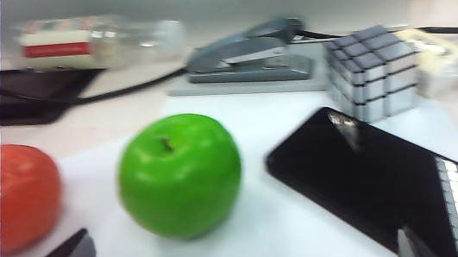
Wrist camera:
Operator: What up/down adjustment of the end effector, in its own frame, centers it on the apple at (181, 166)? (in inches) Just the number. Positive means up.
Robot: -3.3
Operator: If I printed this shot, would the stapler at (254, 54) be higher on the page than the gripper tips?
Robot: yes
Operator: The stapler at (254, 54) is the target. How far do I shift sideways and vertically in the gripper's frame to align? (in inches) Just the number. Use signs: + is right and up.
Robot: [-1.0, -4.1]
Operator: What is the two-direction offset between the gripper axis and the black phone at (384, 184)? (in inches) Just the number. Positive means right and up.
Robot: [3.0, -4.6]
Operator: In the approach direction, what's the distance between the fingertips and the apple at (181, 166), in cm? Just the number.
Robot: 10.8
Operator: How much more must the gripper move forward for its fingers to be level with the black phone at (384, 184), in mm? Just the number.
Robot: 129
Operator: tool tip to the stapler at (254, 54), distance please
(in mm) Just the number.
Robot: 308
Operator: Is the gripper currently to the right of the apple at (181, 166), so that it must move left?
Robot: yes
